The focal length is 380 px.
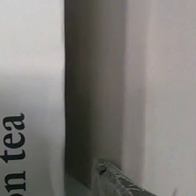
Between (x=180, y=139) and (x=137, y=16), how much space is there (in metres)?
0.047

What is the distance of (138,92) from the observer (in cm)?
13.6

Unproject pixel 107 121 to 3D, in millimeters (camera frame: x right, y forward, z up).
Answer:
(3, 144, -9)

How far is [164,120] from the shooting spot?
0.139 meters

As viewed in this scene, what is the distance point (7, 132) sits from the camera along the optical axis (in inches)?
5.13

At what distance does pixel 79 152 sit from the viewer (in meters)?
0.159

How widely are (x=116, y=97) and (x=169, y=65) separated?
21mm

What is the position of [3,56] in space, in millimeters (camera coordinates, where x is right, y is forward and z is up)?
(-33, 128, 14)

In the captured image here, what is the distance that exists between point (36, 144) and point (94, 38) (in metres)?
0.047

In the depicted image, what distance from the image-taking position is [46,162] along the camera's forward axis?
0.136m

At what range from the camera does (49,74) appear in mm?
134

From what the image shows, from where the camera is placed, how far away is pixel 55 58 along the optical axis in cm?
13.4

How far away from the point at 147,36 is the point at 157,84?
17mm

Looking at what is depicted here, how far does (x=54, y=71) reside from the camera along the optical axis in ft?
0.440

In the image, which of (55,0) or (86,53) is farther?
(86,53)

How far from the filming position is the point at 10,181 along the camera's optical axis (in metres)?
0.132

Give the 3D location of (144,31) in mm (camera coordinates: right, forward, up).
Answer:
(15, 134, 22)

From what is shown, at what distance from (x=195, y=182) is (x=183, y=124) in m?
0.023

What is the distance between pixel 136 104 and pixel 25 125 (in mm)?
39
